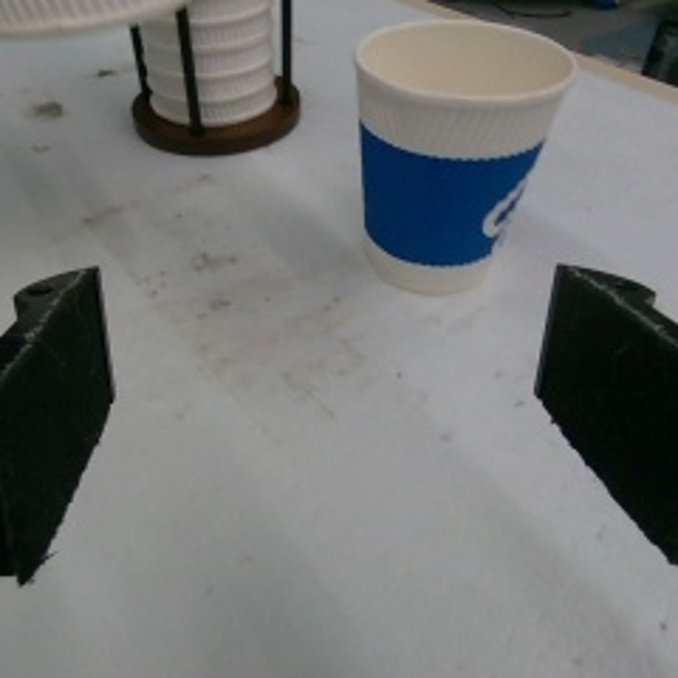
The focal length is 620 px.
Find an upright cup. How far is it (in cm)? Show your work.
Pixel: (453, 153)
Endpoints: (363, 156), (538, 156)
Size in pixels = 538 - 363 = 175 px
Actual size: about 6.4 cm
Distance = focal length * actual size / size in pixels = 620 * 6.4 / 175 = 22.7 cm
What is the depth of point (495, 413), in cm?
22.1
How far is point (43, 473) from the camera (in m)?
0.08
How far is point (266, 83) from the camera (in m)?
0.37
